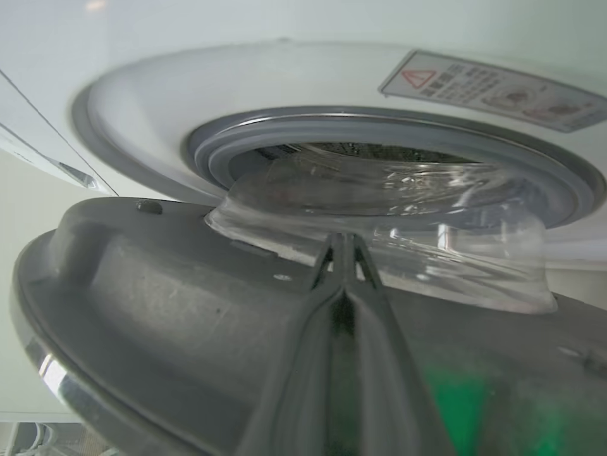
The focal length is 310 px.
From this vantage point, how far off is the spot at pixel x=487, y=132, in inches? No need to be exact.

About 5 inches.

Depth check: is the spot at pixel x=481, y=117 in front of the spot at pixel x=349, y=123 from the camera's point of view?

yes

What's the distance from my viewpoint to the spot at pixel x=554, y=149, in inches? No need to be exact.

It's about 5 inches away.

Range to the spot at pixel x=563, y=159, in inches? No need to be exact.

About 5 inches from the camera.

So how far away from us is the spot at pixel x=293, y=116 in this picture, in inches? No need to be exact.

Its depth is about 6 inches.

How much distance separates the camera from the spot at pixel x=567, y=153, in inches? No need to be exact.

Close to 5 inches.

